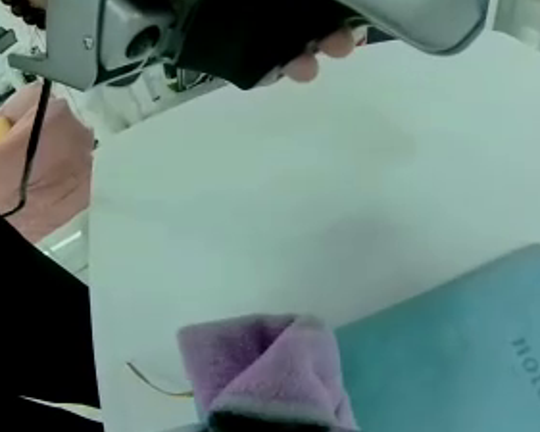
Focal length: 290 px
Check whether the camera can see a notebook.
Yes
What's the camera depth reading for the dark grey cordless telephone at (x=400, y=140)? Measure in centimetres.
There isn't a dark grey cordless telephone in this view.
